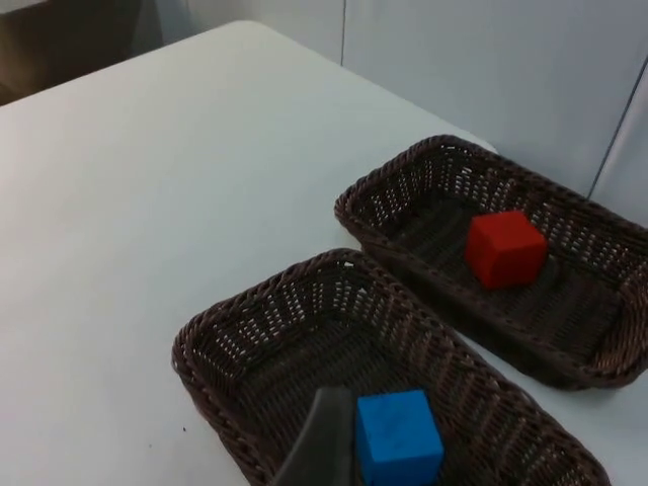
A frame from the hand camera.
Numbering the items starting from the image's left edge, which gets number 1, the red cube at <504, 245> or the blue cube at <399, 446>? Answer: the blue cube
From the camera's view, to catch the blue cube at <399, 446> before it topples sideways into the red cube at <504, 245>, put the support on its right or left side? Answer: right
